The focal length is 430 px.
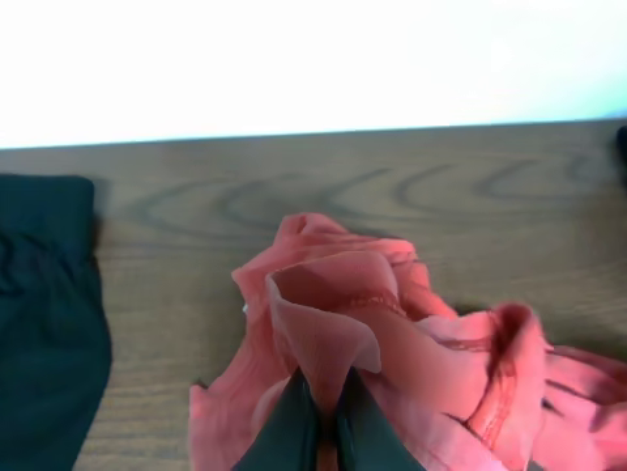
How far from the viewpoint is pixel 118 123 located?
18.86 inches

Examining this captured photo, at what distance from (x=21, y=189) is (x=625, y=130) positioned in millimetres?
747

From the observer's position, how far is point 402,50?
1.469 feet

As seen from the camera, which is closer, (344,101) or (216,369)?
(216,369)

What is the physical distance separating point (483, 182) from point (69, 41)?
464 mm

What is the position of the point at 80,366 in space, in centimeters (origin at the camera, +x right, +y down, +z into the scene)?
(-19.9, 11.2, 36.6)

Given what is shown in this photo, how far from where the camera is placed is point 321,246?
1.369 ft

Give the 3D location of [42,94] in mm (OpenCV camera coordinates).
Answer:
(-272, -141, 432)

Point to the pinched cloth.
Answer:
(321, 329)

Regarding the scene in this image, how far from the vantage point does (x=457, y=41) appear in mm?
446

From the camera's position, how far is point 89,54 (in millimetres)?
402

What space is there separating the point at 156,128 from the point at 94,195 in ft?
0.33

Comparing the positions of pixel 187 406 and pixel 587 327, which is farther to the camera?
pixel 587 327

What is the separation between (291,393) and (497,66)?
20.19 inches

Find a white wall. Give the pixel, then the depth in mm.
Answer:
(324, 54), 438 mm

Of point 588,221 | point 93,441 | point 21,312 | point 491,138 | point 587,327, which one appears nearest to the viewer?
point 93,441

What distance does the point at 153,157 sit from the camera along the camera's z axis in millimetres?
494

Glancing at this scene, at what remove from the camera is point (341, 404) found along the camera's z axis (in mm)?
75

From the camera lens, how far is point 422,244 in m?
0.46
